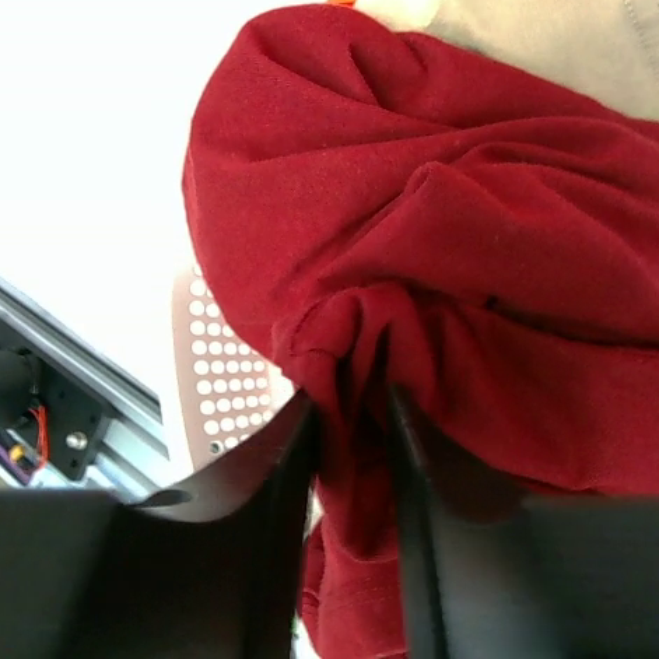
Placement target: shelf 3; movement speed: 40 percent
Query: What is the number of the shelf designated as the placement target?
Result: Shelf 3
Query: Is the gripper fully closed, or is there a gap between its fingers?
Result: There is a gap between its fingers
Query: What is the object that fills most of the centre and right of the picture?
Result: A piece of red fabric
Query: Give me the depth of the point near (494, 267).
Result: 13.8 cm.
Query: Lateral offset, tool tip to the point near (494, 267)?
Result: 3.5 cm right.
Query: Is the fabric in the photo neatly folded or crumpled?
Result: Crumpled
